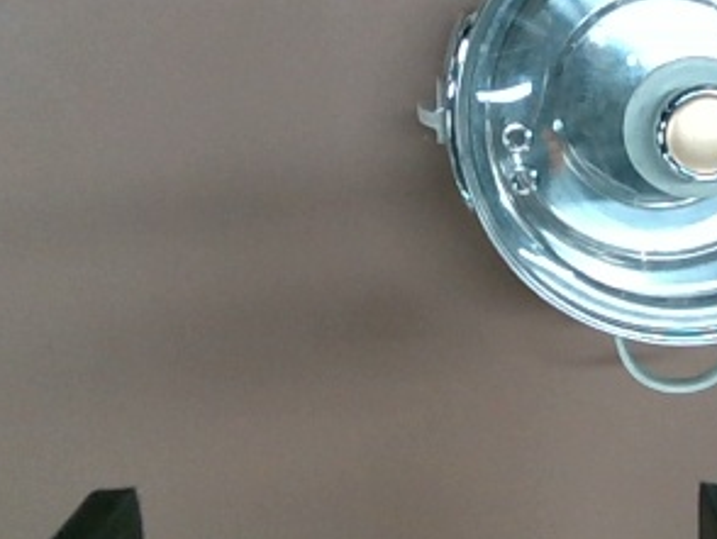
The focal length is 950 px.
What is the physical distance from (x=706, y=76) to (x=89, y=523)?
0.356 metres

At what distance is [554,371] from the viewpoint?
0.644 m

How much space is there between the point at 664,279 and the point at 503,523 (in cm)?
24.3

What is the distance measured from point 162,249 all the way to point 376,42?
8.06 inches

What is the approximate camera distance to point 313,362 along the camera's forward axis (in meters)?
0.671

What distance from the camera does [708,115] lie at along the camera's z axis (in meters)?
0.409

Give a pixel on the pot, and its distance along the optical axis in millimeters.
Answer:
(686, 142), 413 millimeters

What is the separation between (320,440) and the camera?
68.5cm

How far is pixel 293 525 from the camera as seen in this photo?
705 mm

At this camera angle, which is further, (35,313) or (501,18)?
(35,313)

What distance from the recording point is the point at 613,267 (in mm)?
520

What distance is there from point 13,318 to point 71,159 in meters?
0.122

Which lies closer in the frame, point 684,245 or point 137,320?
point 684,245

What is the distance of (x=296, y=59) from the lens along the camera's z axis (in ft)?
2.028

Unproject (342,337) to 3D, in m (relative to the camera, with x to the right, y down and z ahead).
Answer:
(-0.009, 0.045, 0.663)

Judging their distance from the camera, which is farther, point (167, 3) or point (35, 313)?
point (35, 313)

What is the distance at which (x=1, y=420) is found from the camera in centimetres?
72.1

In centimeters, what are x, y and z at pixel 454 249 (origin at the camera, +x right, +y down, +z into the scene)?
(6.5, -1.4, 63.4)
